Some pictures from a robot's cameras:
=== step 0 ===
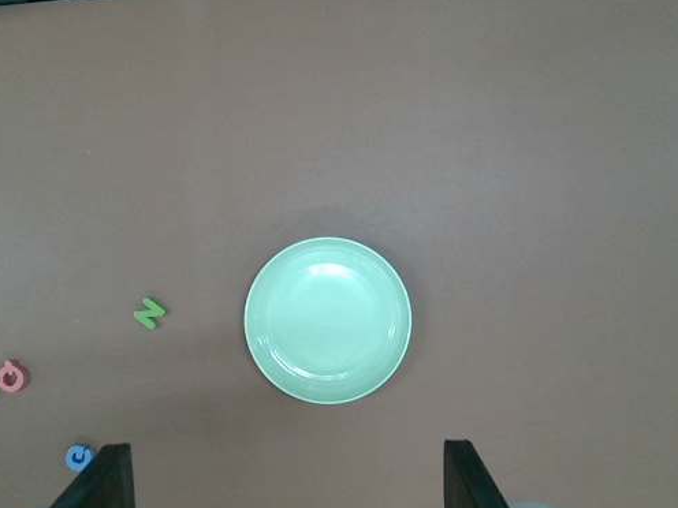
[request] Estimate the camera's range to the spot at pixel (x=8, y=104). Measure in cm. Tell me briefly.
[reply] The depth is 64 cm.
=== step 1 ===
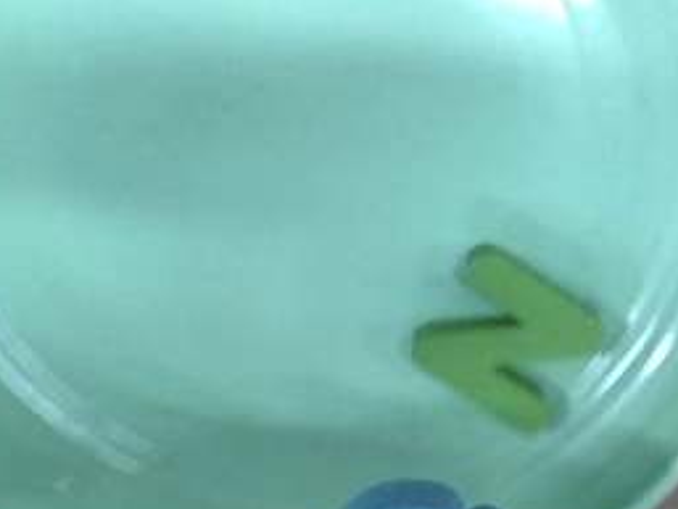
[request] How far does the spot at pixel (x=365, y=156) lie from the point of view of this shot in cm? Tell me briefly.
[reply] Depth: 21 cm.
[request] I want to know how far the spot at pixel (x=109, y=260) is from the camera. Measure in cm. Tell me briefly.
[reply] I'd estimate 22 cm.
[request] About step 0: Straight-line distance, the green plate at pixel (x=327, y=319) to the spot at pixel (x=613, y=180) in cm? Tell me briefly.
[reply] Estimated: 39 cm.
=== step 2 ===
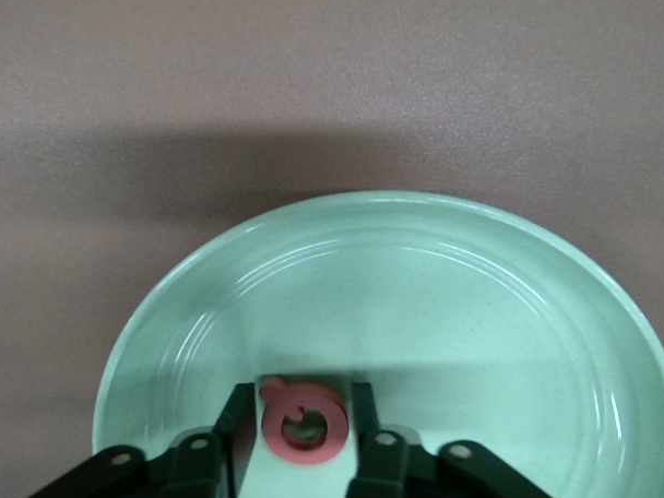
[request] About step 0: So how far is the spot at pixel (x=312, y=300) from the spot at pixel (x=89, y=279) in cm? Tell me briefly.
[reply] It's about 28 cm.
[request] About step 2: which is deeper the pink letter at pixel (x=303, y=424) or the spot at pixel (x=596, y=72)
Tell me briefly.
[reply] My answer is the pink letter at pixel (x=303, y=424).
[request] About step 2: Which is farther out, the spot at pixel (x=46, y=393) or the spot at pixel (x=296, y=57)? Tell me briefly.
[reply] The spot at pixel (x=46, y=393) is the more distant one.
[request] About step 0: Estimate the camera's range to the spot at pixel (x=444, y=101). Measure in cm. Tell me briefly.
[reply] The spot at pixel (x=444, y=101) sits about 65 cm away.
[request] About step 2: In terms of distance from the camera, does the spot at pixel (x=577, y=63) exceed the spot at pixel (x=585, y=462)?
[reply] no
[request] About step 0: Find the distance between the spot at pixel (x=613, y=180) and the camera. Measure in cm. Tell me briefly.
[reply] I'd say 66 cm.
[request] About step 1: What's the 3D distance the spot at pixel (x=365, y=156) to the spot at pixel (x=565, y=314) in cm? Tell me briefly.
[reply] Roughly 5 cm.
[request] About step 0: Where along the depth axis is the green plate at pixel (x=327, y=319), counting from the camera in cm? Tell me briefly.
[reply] 65 cm from the camera.
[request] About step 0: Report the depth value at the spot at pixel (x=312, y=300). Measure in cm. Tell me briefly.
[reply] Looks like 65 cm.
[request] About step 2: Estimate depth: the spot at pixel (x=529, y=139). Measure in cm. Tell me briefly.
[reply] Its depth is about 14 cm.
